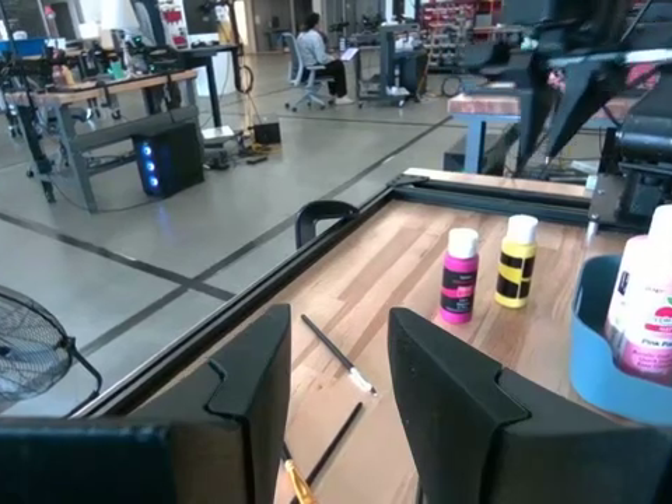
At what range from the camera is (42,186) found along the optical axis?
373.7 centimetres

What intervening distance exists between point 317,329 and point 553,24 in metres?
0.348

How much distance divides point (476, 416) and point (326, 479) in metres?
0.298

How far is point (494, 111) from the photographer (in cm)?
164.7

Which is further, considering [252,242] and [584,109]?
[252,242]

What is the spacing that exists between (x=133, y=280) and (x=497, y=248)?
2093 millimetres

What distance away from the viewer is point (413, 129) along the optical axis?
4974 millimetres

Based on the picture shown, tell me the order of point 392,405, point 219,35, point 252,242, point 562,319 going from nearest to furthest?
point 392,405
point 562,319
point 252,242
point 219,35

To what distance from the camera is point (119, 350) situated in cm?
177.6

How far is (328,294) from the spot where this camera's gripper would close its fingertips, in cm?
44.2

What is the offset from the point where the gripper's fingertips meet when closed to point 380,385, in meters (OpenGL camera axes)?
(0.038, -0.101, -0.302)

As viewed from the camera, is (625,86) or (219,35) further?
(219,35)

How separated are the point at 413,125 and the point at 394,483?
5.146m

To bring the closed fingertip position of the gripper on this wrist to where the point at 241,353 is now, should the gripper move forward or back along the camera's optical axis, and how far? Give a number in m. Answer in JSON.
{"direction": "back", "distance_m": 0.032}

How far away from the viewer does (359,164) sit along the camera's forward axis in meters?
3.965

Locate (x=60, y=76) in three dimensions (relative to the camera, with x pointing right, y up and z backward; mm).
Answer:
(-1945, 1245, -3043)

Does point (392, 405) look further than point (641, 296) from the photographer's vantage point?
Yes

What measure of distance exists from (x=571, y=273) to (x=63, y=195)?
3863mm

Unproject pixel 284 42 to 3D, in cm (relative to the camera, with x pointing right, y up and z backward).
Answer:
(-67.6, 273.3, -588.4)

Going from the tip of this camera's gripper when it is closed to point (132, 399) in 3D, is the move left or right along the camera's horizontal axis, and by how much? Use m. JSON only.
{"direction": "left", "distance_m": 0.183}

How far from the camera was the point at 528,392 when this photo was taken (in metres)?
0.068

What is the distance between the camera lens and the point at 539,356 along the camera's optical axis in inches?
17.32

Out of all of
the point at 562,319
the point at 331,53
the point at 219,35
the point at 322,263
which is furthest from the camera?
the point at 331,53

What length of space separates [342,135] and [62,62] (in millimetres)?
2749

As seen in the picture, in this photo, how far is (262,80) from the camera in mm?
5925

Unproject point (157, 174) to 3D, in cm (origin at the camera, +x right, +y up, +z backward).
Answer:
(-135.5, 58.9, -333.9)

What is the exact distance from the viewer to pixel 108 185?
3.685 m
